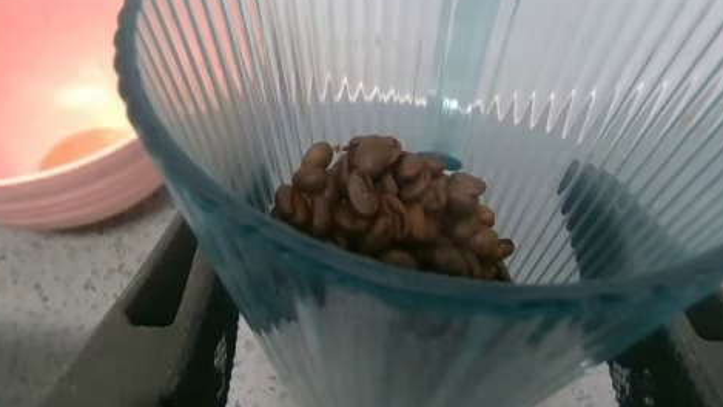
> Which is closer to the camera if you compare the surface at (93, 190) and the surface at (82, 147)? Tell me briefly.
The surface at (93, 190) is closer to the camera.
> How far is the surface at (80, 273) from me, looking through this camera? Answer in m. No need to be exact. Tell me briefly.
Approximately 0.25 meters.
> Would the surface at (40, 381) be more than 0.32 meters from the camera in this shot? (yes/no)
No
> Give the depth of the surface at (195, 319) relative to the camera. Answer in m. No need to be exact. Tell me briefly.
Close to 0.08 meters.
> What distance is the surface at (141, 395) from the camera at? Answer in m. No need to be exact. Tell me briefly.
Roughly 0.07 meters.
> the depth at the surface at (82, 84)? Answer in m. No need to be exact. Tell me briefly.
Depth: 0.30 meters.
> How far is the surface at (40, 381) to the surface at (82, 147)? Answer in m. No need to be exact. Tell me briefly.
Looks like 0.14 meters.
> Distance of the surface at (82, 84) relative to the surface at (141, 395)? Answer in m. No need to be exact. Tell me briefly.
Somewhere around 0.28 meters.
